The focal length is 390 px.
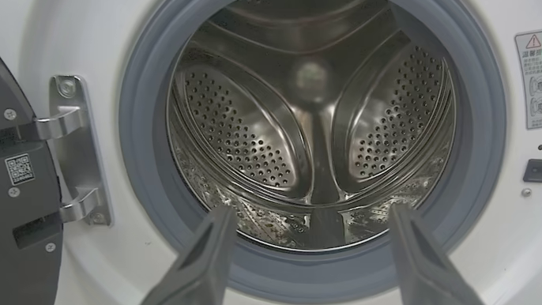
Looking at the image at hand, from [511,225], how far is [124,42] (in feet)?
1.255

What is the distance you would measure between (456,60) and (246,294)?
307 millimetres

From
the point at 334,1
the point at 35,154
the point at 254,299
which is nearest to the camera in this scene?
the point at 35,154

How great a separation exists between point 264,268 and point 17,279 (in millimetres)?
221

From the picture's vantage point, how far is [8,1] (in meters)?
0.313

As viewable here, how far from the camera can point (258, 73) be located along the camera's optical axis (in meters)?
0.710

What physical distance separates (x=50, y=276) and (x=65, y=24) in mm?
207

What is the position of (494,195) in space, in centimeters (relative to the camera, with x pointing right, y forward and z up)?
(20.9, 34.1, -4.0)

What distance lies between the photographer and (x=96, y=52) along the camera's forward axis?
0.340 metres

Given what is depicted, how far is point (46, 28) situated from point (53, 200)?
135 millimetres

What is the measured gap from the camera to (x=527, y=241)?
0.349 m

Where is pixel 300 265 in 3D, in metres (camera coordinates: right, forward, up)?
(0.034, 0.449, -0.133)

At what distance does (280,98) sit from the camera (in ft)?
2.372

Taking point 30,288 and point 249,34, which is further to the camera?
point 249,34

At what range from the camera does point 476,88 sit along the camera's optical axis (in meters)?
0.306

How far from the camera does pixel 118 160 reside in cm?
37.4

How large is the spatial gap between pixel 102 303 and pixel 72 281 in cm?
3.7

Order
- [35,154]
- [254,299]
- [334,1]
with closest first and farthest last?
1. [35,154]
2. [254,299]
3. [334,1]

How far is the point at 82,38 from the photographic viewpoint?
33.7 cm

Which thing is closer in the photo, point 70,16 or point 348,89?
point 70,16

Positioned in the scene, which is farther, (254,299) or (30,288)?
(254,299)

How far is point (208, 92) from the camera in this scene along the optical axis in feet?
2.465

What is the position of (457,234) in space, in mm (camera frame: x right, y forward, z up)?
(181, 355, -79)
